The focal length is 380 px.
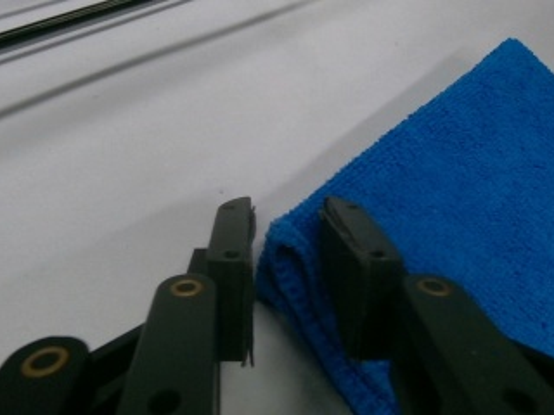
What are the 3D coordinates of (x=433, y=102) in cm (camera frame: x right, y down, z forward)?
(4.9, -3.3, 12.1)

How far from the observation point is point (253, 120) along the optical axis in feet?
0.440

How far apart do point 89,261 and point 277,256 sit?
0.055 metres

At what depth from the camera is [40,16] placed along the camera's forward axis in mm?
128

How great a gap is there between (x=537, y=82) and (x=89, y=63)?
0.559 feet

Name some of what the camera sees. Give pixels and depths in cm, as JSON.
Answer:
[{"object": "folded blue cloth", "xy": [480, 182], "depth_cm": 11.5}]

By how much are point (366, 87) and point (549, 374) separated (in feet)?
0.388

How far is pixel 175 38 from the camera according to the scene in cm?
14.0

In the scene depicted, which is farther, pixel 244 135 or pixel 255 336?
pixel 244 135

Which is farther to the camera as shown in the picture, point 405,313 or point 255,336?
point 255,336

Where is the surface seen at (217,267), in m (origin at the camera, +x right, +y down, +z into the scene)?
(-0.012, 0.012, 0.072)

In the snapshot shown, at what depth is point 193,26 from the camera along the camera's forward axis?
14.5 cm

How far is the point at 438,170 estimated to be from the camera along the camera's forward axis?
11.0cm

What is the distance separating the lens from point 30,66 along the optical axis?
0.120 meters

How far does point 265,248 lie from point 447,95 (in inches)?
3.24

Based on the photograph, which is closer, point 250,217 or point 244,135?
point 250,217

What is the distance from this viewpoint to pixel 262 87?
141mm

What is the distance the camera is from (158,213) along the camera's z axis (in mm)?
112
